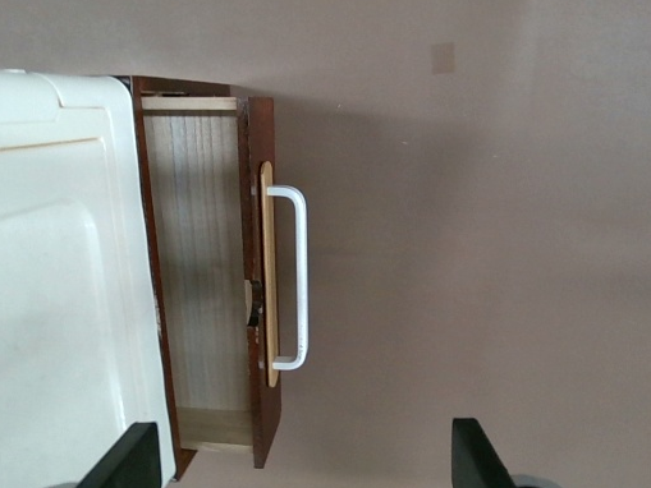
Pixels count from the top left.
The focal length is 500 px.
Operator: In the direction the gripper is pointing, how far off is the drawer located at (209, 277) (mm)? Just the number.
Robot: 280
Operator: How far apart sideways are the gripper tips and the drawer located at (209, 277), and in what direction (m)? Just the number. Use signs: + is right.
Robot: -0.102
